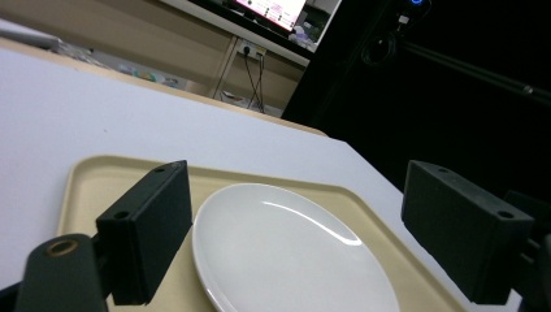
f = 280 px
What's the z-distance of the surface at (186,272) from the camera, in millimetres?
I'd estimate 219 mm.
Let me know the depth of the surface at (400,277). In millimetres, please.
Somewhere near 337 mm.
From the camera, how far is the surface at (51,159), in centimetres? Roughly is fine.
Estimated at 25 cm.
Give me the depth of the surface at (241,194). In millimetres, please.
Roughly 335 mm.
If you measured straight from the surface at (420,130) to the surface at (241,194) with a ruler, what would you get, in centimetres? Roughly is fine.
My estimate is 112 cm.
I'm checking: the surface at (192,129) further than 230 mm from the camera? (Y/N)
Y
